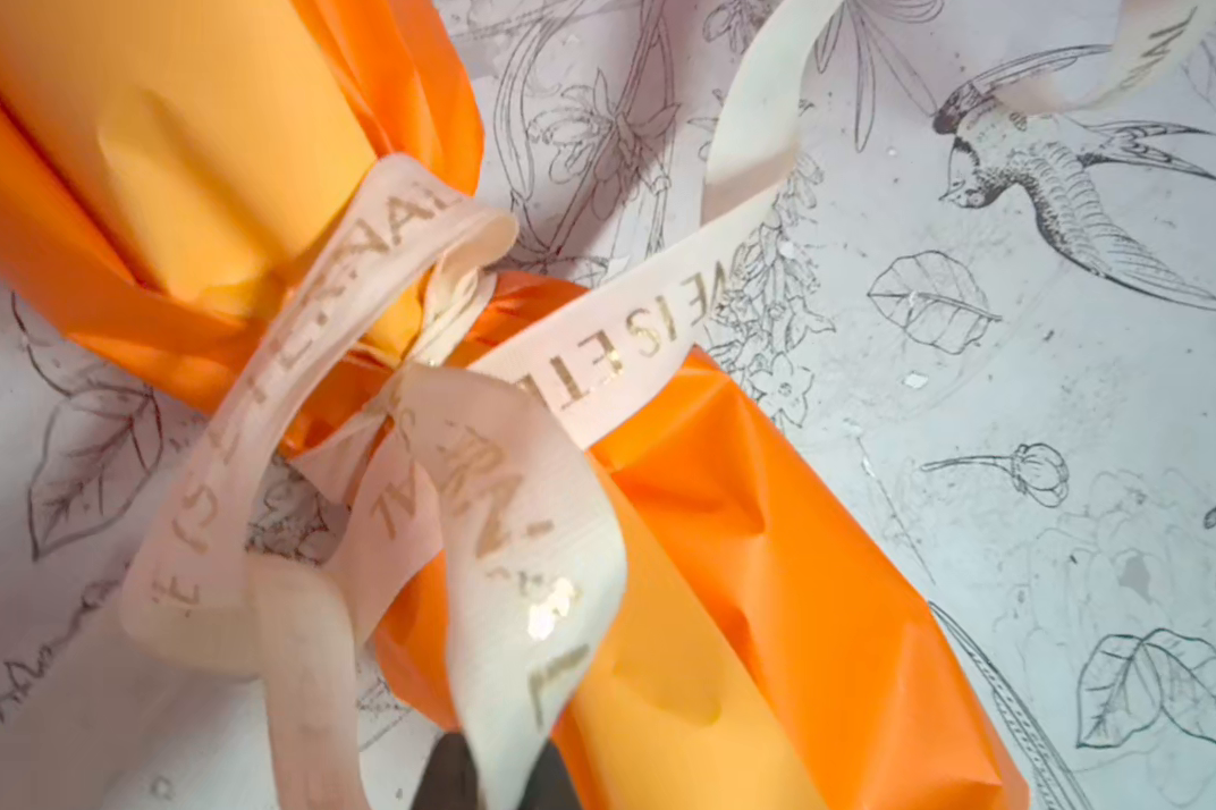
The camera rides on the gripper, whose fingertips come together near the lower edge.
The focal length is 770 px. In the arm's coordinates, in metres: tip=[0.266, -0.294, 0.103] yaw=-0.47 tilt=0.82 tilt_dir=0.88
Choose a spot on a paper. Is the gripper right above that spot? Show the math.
Paper: pixel (1004, 373)
Spot straight below the gripper: (398, 712)
Error right in the picture ≈ 0.195 m
Error up in the picture ≈ 0.089 m
Picture right, in the arm's axes = (cos(yaw), sin(yaw)) = (cos(-0.47), sin(-0.47)) = (0.892, -0.453)
Picture up, in the arm's axes = (-sin(yaw), cos(yaw)) = (0.453, 0.892)
Move = error right × picture right + error up × picture up = 0.195 × (0.892, -0.453) + 0.089 × (0.453, 0.892) = (0.214, -0.009) m
Goal = tip + move = (0.266, -0.294) + (0.214, -0.009) = (0.480, -0.303) m
Distance to move = √(0.214² + (-0.009)²) = 0.214 m
Lined up (within 0.02 m)? 0.214 ≥ 0.02, so no
